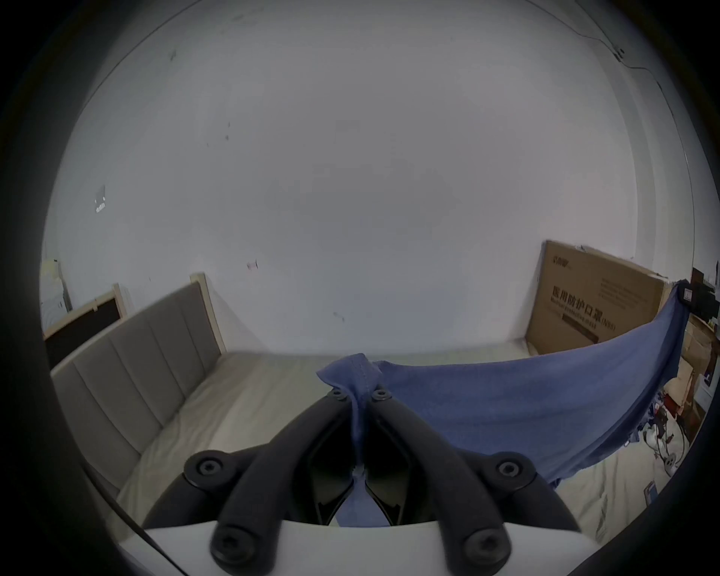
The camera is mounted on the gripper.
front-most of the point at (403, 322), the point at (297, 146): point at (297, 146)
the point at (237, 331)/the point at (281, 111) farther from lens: point at (237, 331)
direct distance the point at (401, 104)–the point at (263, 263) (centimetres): 79
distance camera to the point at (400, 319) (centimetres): 82
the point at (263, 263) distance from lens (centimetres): 76
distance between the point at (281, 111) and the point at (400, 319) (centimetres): 93
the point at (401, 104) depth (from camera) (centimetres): 56
